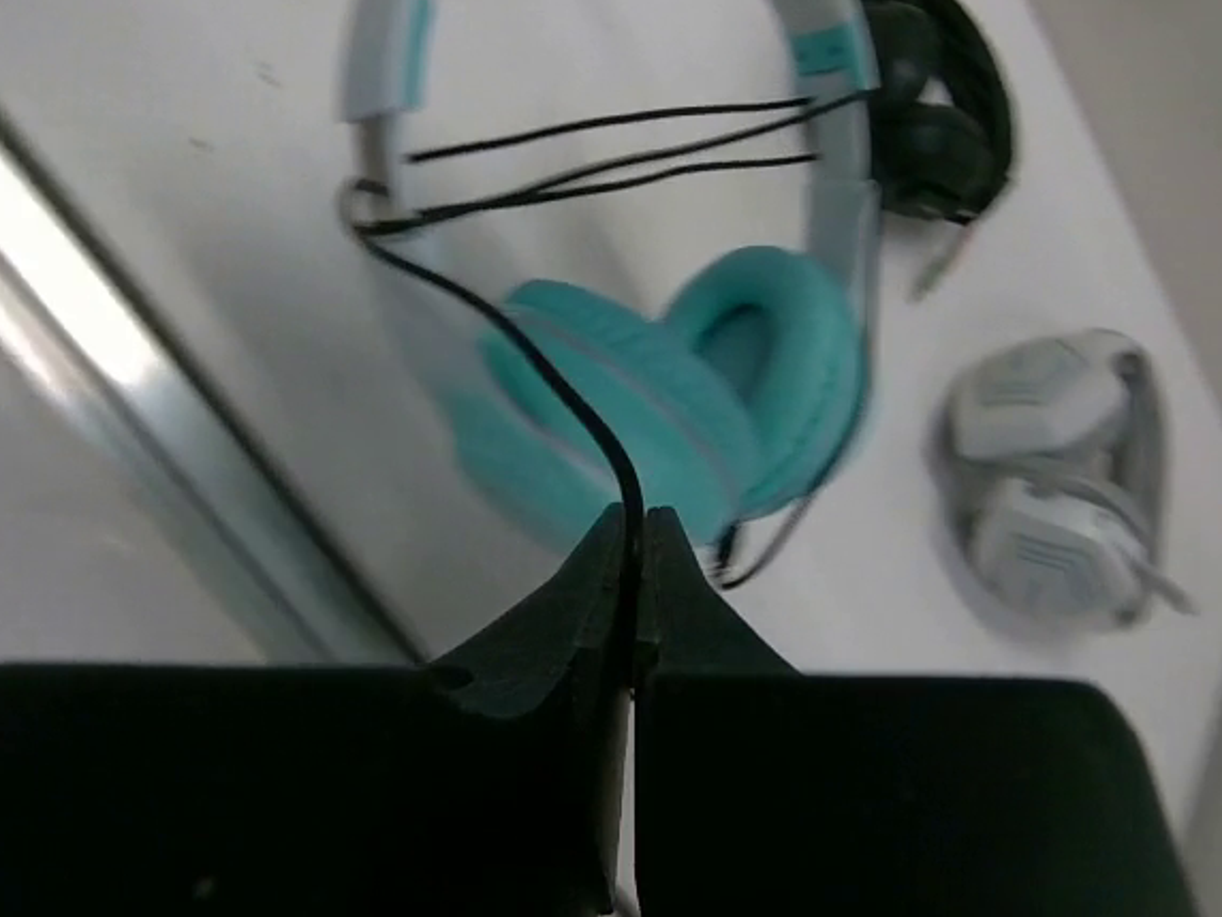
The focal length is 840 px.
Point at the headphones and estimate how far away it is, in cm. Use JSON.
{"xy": [1060, 535], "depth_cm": 43.8}
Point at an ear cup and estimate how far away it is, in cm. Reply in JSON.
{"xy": [765, 315], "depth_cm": 26.5}
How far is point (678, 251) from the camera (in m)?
0.42
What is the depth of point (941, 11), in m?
0.55
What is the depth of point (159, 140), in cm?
28.7
